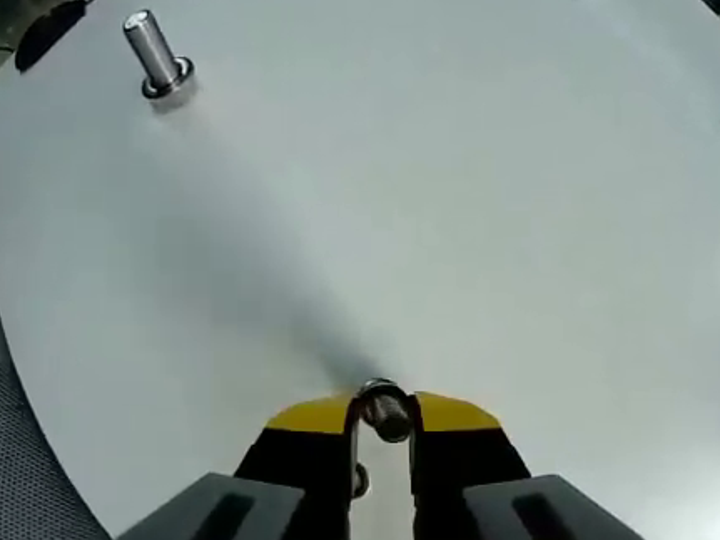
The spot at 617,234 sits 16.6 cm from the camera.
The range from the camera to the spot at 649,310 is 15.4 cm.
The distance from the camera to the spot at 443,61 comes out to 19.4 cm.
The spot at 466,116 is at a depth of 18.3 cm.
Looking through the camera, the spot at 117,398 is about 14.2 cm away.
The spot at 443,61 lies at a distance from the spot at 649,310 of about 20.1 cm.
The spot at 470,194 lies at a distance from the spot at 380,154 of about 5.1 cm.
